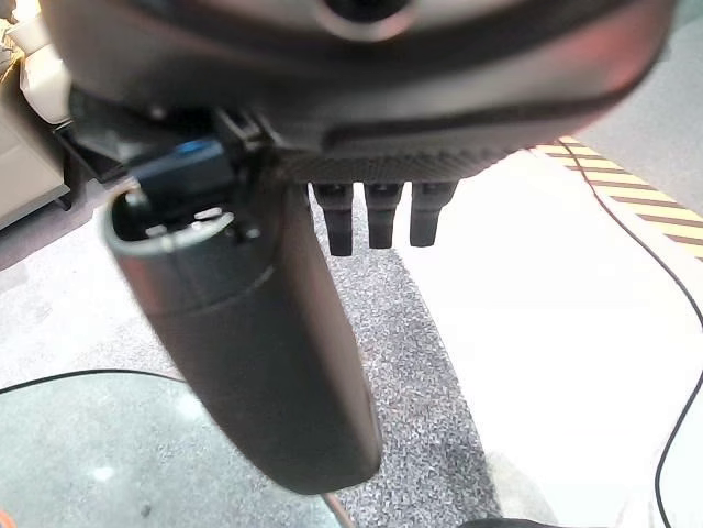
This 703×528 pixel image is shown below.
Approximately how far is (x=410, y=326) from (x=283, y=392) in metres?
0.57

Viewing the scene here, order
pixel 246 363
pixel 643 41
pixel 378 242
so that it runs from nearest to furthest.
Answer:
pixel 643 41, pixel 246 363, pixel 378 242

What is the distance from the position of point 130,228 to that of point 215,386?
0.127 ft

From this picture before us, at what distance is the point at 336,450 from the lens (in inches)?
3.75

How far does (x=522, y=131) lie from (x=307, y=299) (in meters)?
0.06

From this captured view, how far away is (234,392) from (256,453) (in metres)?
0.02

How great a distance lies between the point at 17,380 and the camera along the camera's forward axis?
64.2 centimetres

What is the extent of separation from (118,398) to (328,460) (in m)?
0.57

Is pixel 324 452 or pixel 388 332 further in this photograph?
pixel 388 332

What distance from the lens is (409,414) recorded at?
529mm

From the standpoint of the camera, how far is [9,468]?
1.599 ft

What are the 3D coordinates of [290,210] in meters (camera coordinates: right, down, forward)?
(-0.013, -0.014, 0.073)

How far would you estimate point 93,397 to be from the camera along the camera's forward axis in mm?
534

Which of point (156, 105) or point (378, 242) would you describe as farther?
point (378, 242)

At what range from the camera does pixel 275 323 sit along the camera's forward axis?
0.231 ft

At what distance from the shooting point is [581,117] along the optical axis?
6.2 cm

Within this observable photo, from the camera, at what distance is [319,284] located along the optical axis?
83 millimetres

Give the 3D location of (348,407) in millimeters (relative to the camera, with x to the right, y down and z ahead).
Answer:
(0, 37, 91)

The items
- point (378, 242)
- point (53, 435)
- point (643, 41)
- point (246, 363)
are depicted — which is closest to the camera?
point (643, 41)

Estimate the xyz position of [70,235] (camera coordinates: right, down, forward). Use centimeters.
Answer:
(-80.7, -10.9, 95.5)

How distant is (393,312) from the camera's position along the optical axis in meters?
0.66

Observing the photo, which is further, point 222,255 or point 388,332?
point 388,332

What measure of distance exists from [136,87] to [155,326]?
44 millimetres
